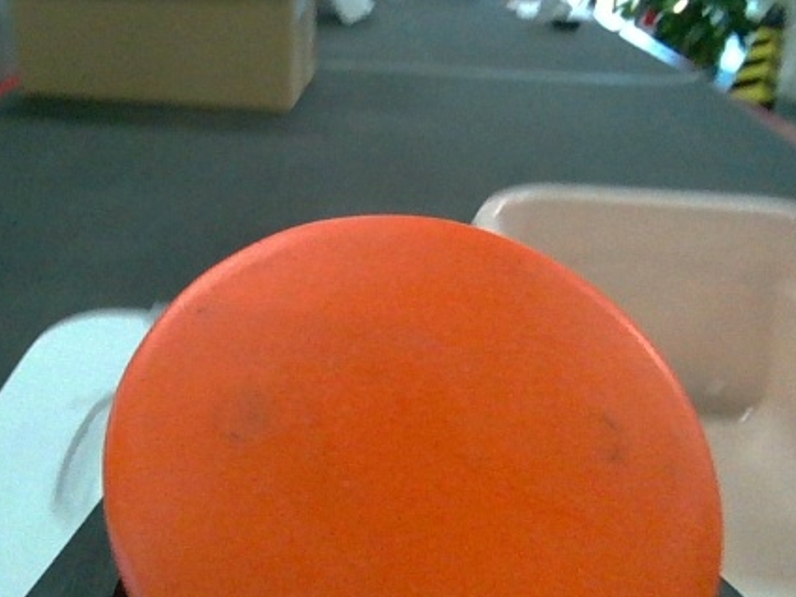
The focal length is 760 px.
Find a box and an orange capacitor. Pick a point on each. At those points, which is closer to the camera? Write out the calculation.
Box: at (744, 338), depth ≈ 48.8 cm
Orange capacitor: at (415, 477), depth ≈ 6.0 cm
Compare the depths: 6.0 < 48.8
Answer: orange capacitor
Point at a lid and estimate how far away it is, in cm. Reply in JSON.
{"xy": [14, 526], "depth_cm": 42.9}
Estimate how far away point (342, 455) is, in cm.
6.1
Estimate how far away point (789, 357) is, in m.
0.466
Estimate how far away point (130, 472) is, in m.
0.063
